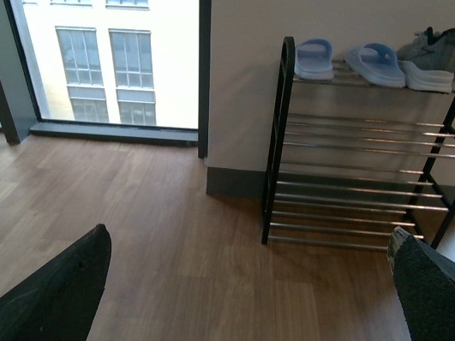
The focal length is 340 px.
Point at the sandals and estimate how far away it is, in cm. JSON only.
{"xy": [374, 65], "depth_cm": 75.0}
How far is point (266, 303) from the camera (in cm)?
79.7
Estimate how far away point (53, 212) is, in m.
1.039
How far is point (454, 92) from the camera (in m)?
0.700
